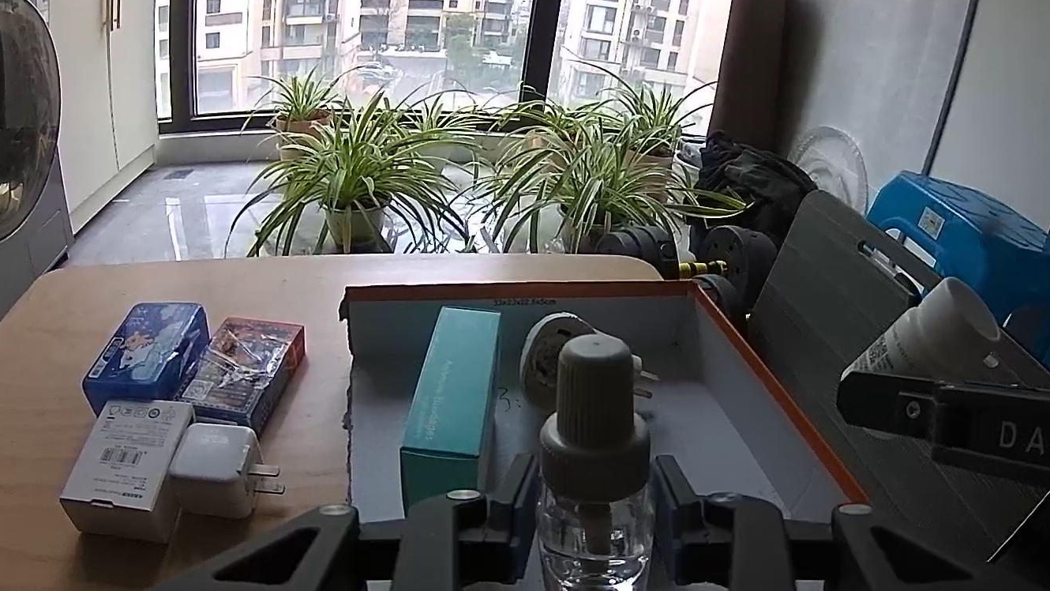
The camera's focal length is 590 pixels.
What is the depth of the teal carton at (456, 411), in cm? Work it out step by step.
Physical size ≈ 3.3 cm
Endpoints: (410, 409), (493, 414)
Size in the image = sqrt((493 - 410)^2 + (414 - 409)^2) = 83 px
Depth = focal length * physical size / size in the image = 590 * 3.3 / 83 = 23.5 cm
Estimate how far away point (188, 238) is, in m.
1.16
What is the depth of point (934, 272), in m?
0.64
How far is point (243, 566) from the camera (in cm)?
7.3
